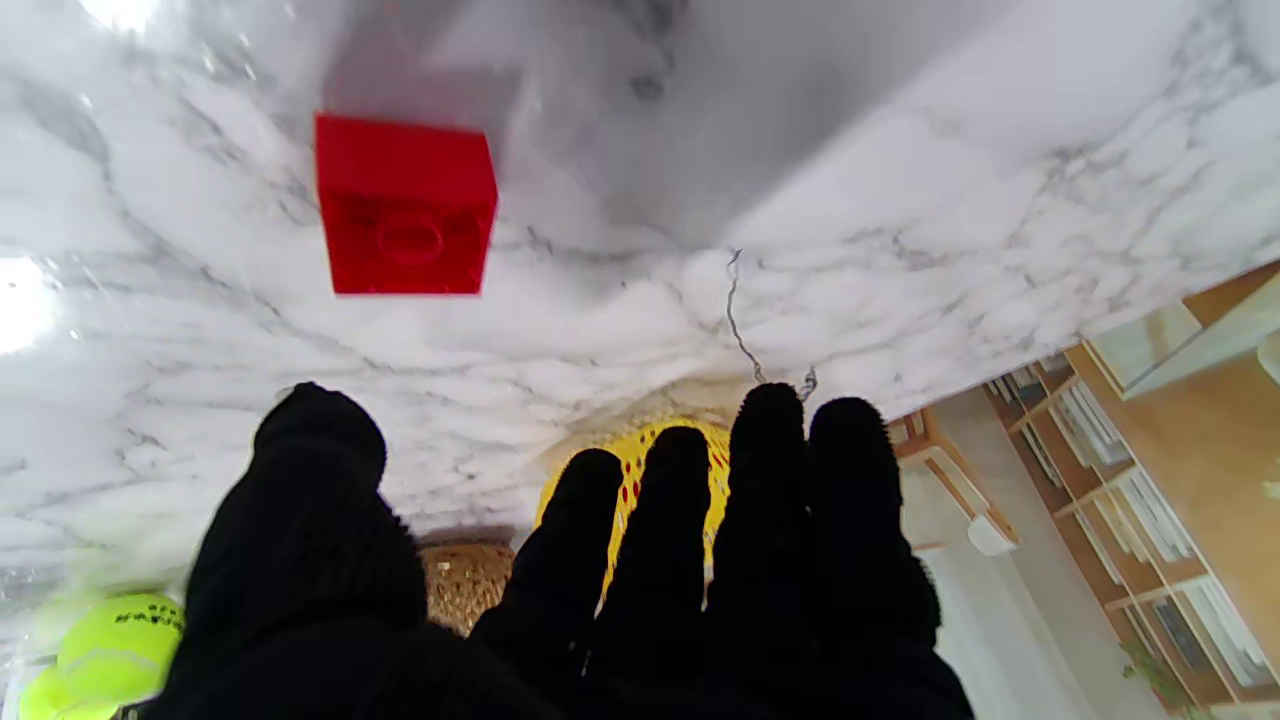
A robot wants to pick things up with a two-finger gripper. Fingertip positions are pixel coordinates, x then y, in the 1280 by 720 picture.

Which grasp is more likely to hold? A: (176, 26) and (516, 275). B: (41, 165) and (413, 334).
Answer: A

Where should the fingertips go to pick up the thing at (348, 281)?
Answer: [[258, 176], [525, 198]]

